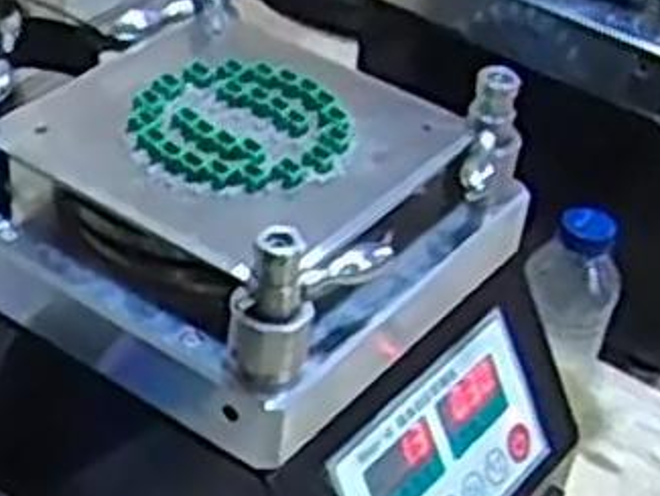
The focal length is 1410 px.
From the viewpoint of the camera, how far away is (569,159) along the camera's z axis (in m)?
0.932

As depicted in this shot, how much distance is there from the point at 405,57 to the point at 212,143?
0.363 m

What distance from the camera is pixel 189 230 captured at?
600 millimetres

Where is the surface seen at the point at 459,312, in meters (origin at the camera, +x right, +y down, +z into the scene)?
(0.066, 0.033, 0.726)

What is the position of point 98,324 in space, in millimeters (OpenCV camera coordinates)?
(-103, 34, 622)

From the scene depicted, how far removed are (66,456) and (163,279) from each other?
129 millimetres

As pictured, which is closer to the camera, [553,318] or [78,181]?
[78,181]

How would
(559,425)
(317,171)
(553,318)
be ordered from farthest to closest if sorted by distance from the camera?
(553,318) → (559,425) → (317,171)

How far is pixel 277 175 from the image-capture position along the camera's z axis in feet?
2.099

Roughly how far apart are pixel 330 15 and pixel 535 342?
1.941ft

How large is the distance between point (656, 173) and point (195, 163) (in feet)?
1.212

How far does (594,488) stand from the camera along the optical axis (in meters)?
0.894

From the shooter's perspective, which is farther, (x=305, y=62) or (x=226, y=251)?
(x=305, y=62)

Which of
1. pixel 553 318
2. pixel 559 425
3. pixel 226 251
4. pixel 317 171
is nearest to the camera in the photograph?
pixel 226 251

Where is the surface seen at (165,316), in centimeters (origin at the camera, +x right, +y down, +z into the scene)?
(-7.1, 2.9, 61.0)

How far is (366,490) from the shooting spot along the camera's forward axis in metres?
0.645

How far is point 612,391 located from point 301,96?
39.1 cm

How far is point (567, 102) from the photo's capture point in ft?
2.961

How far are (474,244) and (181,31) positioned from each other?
0.193 m

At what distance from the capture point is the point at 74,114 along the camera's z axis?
27.13 inches

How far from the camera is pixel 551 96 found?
0.908 metres

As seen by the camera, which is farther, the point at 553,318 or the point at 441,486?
the point at 553,318

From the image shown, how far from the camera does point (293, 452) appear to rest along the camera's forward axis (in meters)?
0.603
